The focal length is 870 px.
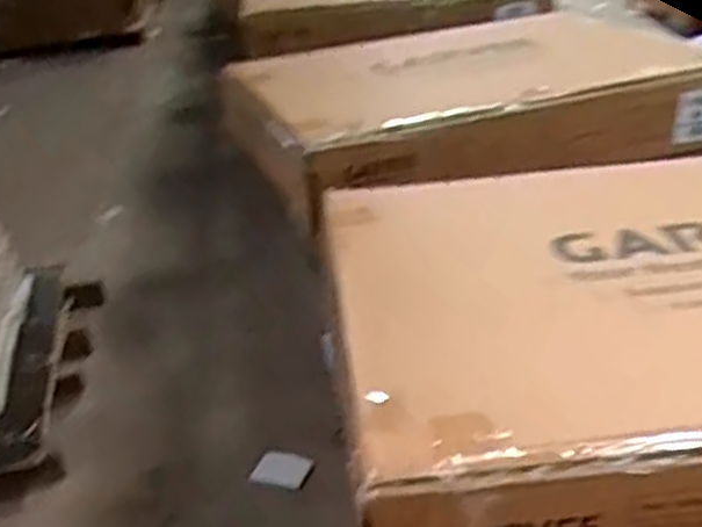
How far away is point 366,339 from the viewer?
854 millimetres

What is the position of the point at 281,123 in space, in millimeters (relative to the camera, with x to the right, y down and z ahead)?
(-132, -266, 1651)

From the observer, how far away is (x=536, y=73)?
187.6 cm

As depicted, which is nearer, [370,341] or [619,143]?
[370,341]

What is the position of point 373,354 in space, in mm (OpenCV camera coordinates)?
(21, 88, 844)

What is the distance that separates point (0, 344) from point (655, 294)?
204.8cm

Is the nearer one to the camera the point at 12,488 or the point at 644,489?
the point at 644,489

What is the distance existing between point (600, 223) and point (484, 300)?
218mm

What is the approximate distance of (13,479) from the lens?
2216 mm

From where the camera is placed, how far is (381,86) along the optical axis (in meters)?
1.82

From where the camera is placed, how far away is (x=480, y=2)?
2.57 meters

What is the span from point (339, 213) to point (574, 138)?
0.71 metres

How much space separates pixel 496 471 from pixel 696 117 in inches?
47.33

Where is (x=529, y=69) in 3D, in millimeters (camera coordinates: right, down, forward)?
(382, -416, 1871)

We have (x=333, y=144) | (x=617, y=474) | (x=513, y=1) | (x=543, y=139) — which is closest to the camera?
(x=617, y=474)

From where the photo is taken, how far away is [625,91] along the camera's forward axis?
5.304ft

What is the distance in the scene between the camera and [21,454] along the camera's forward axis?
2.22 meters

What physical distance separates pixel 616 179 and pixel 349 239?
37.6 cm

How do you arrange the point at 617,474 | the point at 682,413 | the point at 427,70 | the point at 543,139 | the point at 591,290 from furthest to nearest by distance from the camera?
the point at 427,70 → the point at 543,139 → the point at 591,290 → the point at 682,413 → the point at 617,474

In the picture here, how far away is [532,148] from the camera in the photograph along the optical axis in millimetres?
1601

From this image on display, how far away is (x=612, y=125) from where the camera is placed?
5.381 ft

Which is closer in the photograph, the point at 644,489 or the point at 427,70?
the point at 644,489

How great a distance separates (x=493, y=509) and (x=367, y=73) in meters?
1.24
